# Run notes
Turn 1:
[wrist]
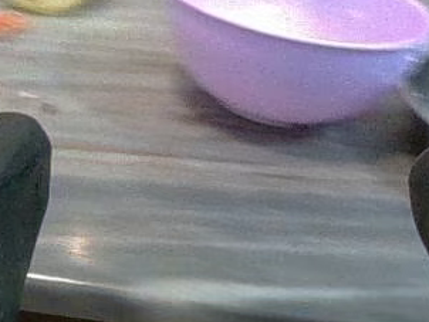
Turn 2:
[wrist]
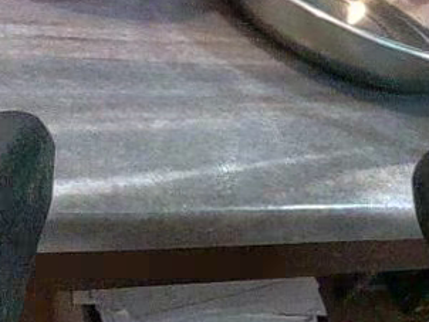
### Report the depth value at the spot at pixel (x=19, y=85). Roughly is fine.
From the lens, the spot at pixel (x=19, y=85) is about 17cm away.

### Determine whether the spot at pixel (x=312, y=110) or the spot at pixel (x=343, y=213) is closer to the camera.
Weighing the spot at pixel (x=312, y=110) against the spot at pixel (x=343, y=213) for camera distance, the nearer is the spot at pixel (x=343, y=213).

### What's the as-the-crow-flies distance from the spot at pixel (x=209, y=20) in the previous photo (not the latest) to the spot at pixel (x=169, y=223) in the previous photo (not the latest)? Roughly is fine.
A string stretched from the spot at pixel (x=209, y=20) in the previous photo (not the latest) to the spot at pixel (x=169, y=223) in the previous photo (not the latest) would measure 9cm.

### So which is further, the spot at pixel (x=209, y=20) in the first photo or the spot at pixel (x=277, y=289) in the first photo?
Of the spot at pixel (x=209, y=20) in the first photo and the spot at pixel (x=277, y=289) in the first photo, the one farther from the camera is the spot at pixel (x=209, y=20) in the first photo.

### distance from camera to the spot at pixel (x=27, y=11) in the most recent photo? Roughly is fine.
Relative to the camera, the spot at pixel (x=27, y=11) in the most recent photo sits at a depth of 20cm.

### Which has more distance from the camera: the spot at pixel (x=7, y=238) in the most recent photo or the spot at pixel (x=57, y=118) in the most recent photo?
Checking the spot at pixel (x=57, y=118) in the most recent photo against the spot at pixel (x=7, y=238) in the most recent photo, the farther from the camera turns out to be the spot at pixel (x=57, y=118) in the most recent photo.

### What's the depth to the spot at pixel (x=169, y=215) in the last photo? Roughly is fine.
The spot at pixel (x=169, y=215) in the last photo sits 16cm from the camera.

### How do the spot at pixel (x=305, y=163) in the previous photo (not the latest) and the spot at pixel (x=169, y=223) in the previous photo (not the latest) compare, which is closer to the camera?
Of the spot at pixel (x=305, y=163) in the previous photo (not the latest) and the spot at pixel (x=169, y=223) in the previous photo (not the latest), the one in front from the camera's view is the spot at pixel (x=169, y=223) in the previous photo (not the latest).

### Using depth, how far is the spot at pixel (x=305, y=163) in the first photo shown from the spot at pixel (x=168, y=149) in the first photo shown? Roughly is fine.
The straight-line distance between the spot at pixel (x=305, y=163) in the first photo shown and the spot at pixel (x=168, y=149) in the first photo shown is 7cm.

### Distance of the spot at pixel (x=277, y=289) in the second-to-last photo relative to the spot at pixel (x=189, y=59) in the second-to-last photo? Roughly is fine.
From the spot at pixel (x=189, y=59) in the second-to-last photo to the spot at pixel (x=277, y=289) in the second-to-last photo it is 13cm.

